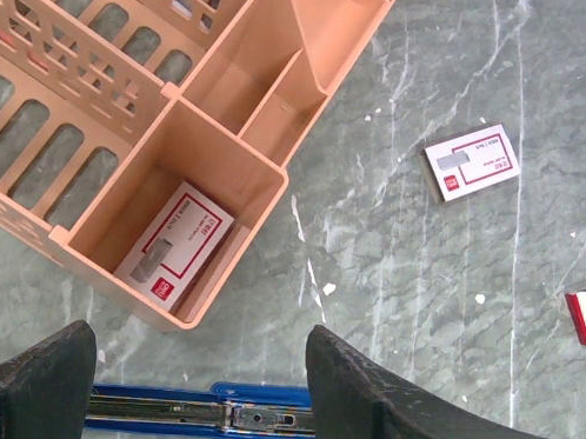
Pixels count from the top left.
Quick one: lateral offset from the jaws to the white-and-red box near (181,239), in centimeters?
1.7 to the left

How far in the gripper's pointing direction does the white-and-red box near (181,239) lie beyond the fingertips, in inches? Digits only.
4.5

